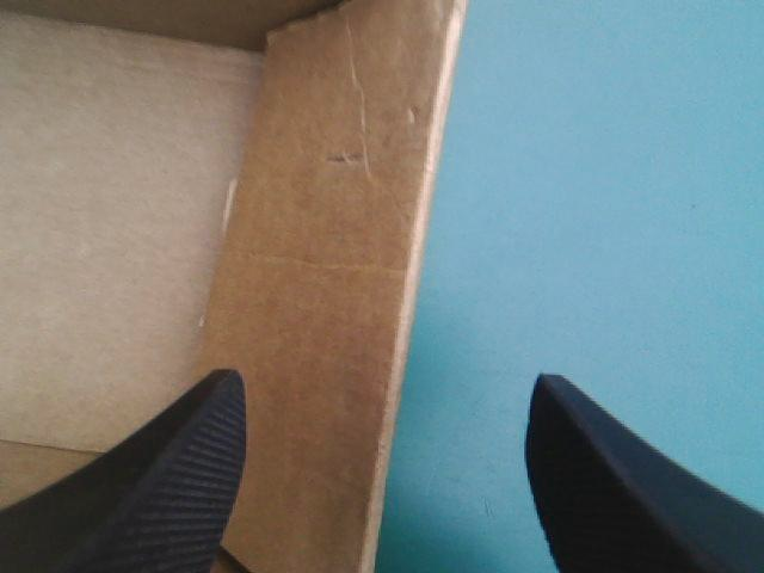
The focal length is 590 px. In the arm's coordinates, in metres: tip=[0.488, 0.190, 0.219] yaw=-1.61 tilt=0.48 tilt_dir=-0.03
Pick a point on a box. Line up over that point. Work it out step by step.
Box: at (216, 203)
Spot straight below the gripper: (385, 400)
Gap right in the picture: about -0.072 m
Gap up in the picture: about 0.068 m
Picture right, in the arm's axes = (cos(yaw), sin(yaw)) = (cos(-1.61), sin(-1.61)) = (-0.039, -0.999)
Picture up, in the arm's axes = (-sin(yaw), cos(yaw)) = (0.999, -0.039)
Move = gap right * picture right + gap up * picture up = -0.072 * (-0.039, -0.999) + 0.068 * (0.999, -0.039) = (0.071, 0.069) m
Goal = tip + move = (0.488, 0.190) + (0.071, 0.069) = (0.559, 0.259) m
Distance to move = sqrt(0.071^2 + 0.069^2) = 0.099 m
Lined up already (within 0.02 m)? 0.099 >= 0.02, so no
